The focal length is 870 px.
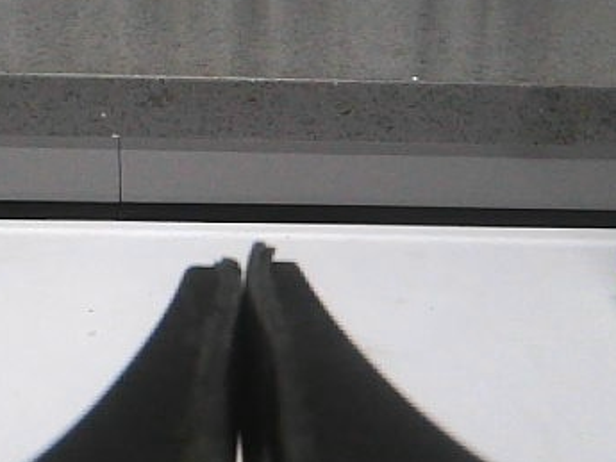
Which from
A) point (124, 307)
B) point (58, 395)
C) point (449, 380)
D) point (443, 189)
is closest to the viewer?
point (58, 395)

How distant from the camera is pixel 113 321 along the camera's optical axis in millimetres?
448

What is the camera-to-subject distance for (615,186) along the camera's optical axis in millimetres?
562

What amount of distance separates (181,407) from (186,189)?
465 millimetres

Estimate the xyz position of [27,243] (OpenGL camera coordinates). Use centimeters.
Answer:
(-16.5, -0.8, -50.9)

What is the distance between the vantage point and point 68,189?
533 mm

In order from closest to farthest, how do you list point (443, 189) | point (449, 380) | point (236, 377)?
point (236, 377) < point (449, 380) < point (443, 189)

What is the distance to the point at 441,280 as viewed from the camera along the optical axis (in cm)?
50.4

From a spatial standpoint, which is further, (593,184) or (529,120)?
(593,184)

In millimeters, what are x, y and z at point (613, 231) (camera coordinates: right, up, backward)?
(189, 2, -569)

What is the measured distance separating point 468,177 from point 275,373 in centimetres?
47.3

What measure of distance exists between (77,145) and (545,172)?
28.6 cm

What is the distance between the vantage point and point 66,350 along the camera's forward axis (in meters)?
0.427

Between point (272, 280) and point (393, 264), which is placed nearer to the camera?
point (272, 280)

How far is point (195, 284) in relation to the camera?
118 mm

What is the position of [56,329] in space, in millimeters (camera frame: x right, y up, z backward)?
(-126, -49, -440)

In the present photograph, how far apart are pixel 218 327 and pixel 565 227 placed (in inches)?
19.79

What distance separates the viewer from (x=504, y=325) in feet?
1.542

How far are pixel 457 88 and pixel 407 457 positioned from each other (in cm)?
45.2

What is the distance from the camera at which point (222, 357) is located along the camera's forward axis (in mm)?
100

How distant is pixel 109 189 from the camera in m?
0.536

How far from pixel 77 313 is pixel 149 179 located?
111 mm

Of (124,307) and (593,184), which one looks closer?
(124,307)
